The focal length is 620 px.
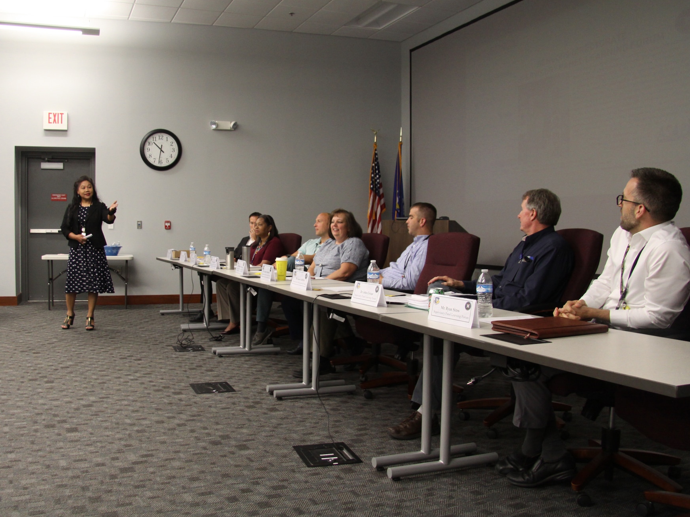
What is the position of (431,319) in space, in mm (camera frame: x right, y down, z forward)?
(334, 236, 2402)

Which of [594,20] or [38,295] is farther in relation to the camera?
[38,295]

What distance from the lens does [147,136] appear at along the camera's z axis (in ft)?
26.0

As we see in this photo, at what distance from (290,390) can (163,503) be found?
4.84 ft

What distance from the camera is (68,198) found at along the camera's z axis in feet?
26.4

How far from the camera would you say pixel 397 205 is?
857 cm

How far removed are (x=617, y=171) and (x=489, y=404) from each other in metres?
2.96

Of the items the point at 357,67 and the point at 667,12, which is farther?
the point at 357,67

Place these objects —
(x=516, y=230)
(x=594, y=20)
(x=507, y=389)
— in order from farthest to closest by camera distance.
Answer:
(x=516, y=230) → (x=594, y=20) → (x=507, y=389)

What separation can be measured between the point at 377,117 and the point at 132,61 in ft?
11.0

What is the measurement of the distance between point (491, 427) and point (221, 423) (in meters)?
1.32

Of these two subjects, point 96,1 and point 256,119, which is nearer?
point 96,1

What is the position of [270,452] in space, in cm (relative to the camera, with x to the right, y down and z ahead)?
(-32, 84, 269)

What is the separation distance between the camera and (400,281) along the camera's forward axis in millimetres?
4215

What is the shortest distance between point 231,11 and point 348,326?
487 centimetres

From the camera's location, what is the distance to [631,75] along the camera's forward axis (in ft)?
16.8

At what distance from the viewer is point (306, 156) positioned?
8.61 metres

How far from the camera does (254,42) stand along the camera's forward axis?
8.30 m

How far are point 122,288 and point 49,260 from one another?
938 millimetres

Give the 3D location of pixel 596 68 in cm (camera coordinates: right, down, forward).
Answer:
(224, -169, 546)

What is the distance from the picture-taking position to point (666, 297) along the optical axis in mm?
2235

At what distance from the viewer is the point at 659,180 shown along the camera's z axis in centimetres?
242

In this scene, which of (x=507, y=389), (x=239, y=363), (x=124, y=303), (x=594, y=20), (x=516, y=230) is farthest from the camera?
(x=124, y=303)
